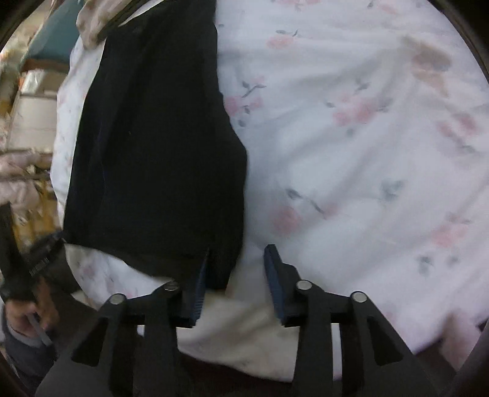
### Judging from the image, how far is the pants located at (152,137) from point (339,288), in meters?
The distance is about 0.192 m.

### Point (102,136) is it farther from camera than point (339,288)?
yes

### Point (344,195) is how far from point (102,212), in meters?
It's about 0.230 m.

